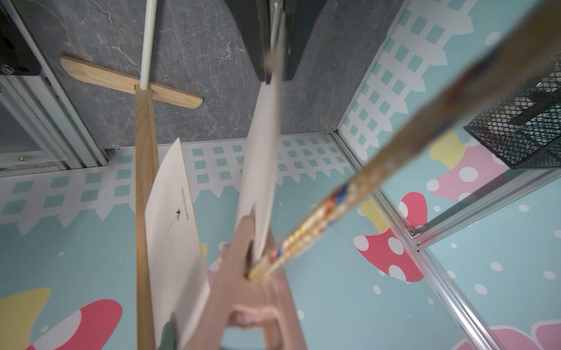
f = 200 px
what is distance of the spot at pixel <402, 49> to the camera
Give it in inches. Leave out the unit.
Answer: 20.6
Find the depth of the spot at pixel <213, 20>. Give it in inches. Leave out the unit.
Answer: 14.1
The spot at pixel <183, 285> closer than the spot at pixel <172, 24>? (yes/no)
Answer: Yes.
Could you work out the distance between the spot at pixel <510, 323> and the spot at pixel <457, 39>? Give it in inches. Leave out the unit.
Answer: 22.6
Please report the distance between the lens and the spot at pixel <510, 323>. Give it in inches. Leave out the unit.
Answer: 16.0
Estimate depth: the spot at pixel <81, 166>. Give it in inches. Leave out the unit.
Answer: 18.6
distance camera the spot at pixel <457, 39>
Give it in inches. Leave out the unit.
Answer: 16.6
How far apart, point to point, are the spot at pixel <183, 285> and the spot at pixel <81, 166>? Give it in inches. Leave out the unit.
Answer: 21.7
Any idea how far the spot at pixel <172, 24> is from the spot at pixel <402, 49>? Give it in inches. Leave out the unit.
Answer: 21.8
